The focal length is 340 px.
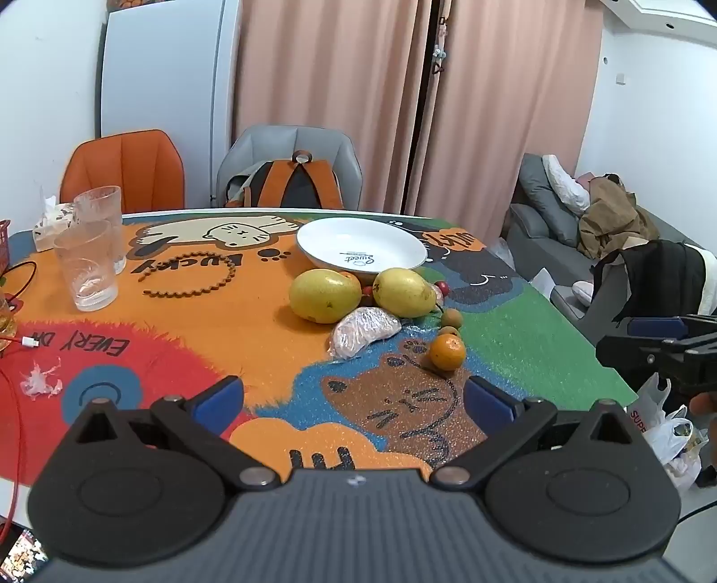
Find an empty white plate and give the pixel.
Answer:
(362, 245)

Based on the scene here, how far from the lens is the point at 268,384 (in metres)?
0.304

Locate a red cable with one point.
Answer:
[30,342]

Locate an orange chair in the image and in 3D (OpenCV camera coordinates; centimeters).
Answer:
(126, 168), at (-82.6, -46.9, 93.0)

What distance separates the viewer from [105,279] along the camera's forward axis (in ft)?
1.139

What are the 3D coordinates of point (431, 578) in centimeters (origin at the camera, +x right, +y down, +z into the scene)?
(1.1, 4.1, 3.5)

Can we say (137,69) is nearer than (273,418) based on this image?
No

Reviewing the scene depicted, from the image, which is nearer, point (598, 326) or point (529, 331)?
point (529, 331)

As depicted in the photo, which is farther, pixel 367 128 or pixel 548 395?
pixel 367 128

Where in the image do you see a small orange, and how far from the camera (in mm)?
[447, 351], 337 mm

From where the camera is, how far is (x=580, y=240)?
184.5cm

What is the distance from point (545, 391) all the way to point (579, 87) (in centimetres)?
263.0

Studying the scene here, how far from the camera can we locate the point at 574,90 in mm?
1709

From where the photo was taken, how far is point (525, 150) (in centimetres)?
197.7

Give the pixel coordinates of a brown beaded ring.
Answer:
[188,278]

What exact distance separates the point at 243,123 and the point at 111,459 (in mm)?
1775

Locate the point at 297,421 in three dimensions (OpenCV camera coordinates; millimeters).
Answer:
(-50, 107, 274)

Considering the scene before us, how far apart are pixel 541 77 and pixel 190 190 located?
2.233 m

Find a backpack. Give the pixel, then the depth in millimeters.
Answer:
(289, 184), 947 millimeters

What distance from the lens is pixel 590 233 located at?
5.808 feet

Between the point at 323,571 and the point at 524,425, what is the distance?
6.3 cm

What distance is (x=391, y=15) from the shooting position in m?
1.286

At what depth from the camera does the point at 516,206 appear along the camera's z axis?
2.113 metres
